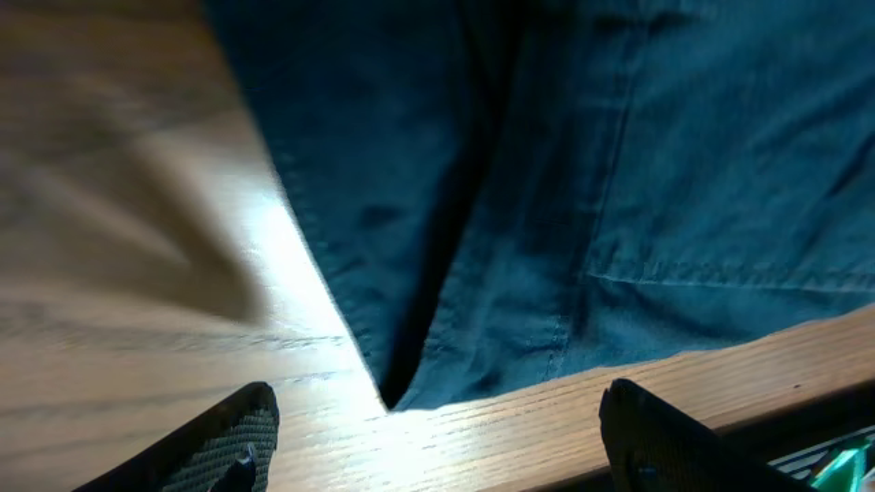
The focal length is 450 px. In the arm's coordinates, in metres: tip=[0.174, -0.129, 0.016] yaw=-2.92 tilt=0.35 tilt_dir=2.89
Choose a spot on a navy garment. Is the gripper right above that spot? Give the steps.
Navy garment: at (576, 168)
Where the gripper would land: (404, 315)
Offset right in the picture ≈ 0.042 m
Offset up in the picture ≈ 0.038 m
Picture right, in the arm's axes = (cos(yaw), sin(yaw)) = (cos(-2.92), sin(-2.92)) = (-0.976, -0.220)
Picture up, in the arm's axes = (-sin(yaw), cos(yaw)) = (0.220, -0.976)
Move = offset right · picture right + offset up · picture up = 0.042 · (-0.976, -0.220) + 0.038 · (0.220, -0.976) = (-0.033, -0.046) m
Target = tip + move = (0.174, -0.129) + (-0.033, -0.046) = (0.141, -0.175) m
Length of the move = √((-0.033)² + (-0.046)²) = 0.057 m
Lined up (within 0.02 m)? 0.057 ≥ 0.02, so no
